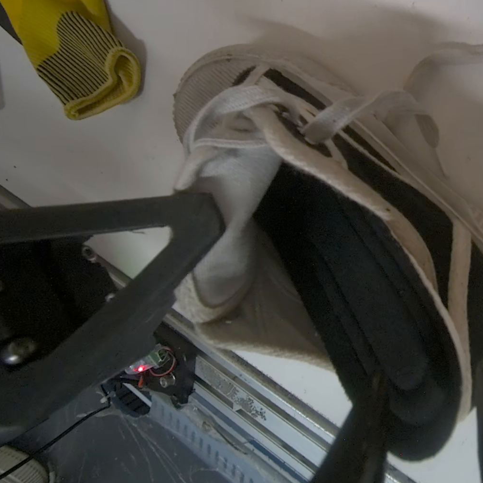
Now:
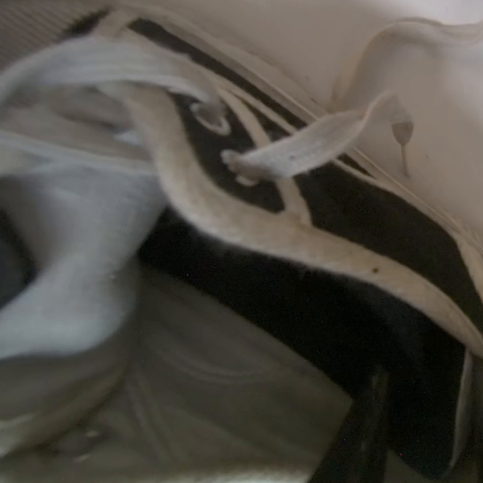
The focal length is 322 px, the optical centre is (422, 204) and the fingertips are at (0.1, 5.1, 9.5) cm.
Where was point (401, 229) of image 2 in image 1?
[414, 205]
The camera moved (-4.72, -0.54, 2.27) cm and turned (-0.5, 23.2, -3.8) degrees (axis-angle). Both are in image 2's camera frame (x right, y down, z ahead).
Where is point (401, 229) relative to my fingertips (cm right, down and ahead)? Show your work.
In image 1: (414, 205)
Lens distortion: small
With the camera's turn undone = (414, 205) rotated by (0.5, -23.2, 3.8) degrees = (275, 197)
Parallax in x = 275 - 401 = -126 px
Pixels from centre = 275 - 422 = -147 px
Depth = (focal length * move right - pixels from centre * move ahead) / parallax = (322 * (-4.72) - (-147) * 2.27) / (-126) = (-1519.84 - (-333.69)) / (-126) = -1186.15 / (-126) = 9.4 cm
Right of the camera = (x - centre x) * depth / focal length = (401 - 422) * 9.4 / 322 = -0.6 cm
Down from the camera = (y - centre y) * depth / focal length = (229 - 204) * 9.4 / 322 = 0.7 cm
Offset = (right, down, depth) - fingertips = (-0.6, 0.7, 9.4) - (0.1, 5.1, 9.5) = (-0.7, -4.4, -0.1) cm
Would closing now pinch that exact spot? no
